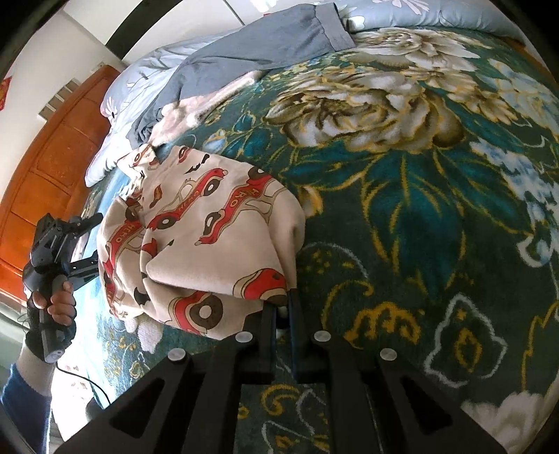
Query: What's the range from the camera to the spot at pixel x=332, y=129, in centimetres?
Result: 17.3
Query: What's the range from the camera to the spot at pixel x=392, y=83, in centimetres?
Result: 16.7
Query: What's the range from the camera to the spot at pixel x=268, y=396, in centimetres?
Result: 10.8
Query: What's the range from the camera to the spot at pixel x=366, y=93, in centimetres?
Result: 17.5
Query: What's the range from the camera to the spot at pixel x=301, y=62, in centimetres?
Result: 27.4
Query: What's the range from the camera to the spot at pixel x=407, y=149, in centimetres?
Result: 13.0
